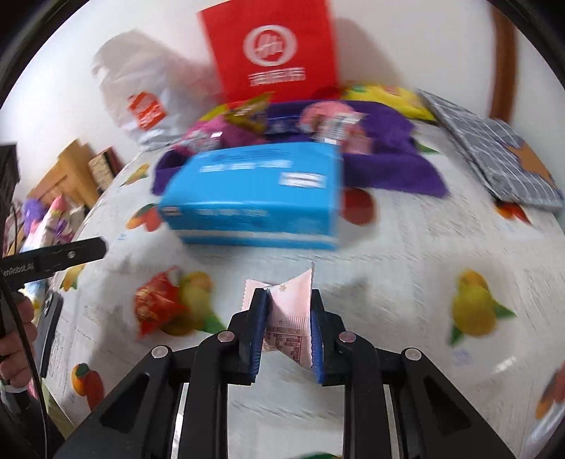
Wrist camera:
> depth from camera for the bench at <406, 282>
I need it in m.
Approximately 0.148 m.
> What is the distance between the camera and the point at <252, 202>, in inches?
It's about 5.8 in away.
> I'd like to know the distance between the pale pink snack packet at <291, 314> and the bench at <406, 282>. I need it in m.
Around 0.103 m.
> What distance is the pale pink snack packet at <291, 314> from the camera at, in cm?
Looks like 9.9 cm.
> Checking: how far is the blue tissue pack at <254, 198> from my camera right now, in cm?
Somewhere near 14.7 cm.
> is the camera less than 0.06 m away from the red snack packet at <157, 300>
nope
